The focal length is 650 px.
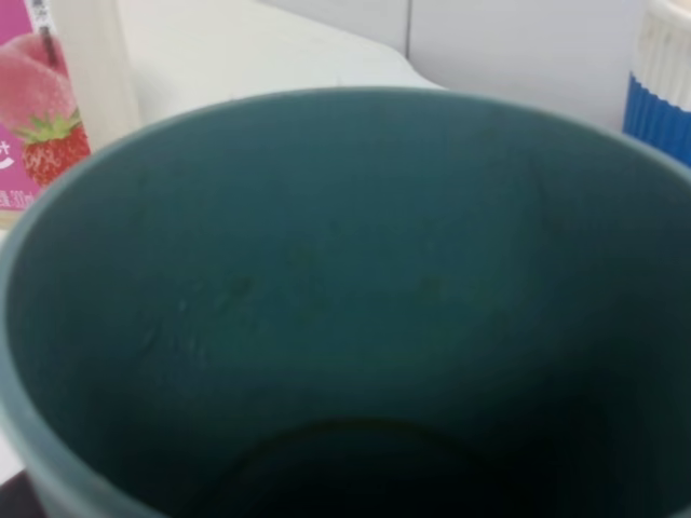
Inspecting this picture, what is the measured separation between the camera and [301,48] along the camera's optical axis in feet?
1.257

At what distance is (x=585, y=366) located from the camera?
0.345ft

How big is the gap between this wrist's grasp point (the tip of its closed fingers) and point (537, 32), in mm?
262

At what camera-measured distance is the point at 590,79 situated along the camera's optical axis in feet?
1.025

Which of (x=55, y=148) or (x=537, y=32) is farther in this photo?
(x=537, y=32)

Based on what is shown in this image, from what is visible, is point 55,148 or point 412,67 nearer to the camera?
point 55,148

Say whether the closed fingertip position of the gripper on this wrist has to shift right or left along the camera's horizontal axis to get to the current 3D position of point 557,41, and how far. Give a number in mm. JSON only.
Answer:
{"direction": "right", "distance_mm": 98}

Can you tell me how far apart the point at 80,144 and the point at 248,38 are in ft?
0.634

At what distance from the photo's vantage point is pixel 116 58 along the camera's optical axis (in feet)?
0.749

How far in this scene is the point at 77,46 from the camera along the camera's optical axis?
0.210 m

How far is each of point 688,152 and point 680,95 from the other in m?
0.015

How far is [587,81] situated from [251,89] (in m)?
0.168

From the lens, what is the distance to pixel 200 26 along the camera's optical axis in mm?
408

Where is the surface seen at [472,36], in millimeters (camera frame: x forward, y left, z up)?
(345, -68, 119)

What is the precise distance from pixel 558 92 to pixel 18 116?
0.243 metres

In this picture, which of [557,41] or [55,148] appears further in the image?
[557,41]

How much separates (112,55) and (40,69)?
0.088 ft

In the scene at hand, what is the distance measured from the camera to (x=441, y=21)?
0.353 m

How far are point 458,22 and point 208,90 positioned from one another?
0.136 meters

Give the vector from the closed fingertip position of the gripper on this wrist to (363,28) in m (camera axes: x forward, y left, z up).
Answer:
(0.270, -0.007, 0.170)

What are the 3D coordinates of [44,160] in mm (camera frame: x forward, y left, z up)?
(228, 104, 36)

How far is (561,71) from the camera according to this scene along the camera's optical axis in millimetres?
320

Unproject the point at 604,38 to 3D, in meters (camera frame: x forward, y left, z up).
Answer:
(0.299, -0.119, 0.102)

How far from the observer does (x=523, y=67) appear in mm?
333
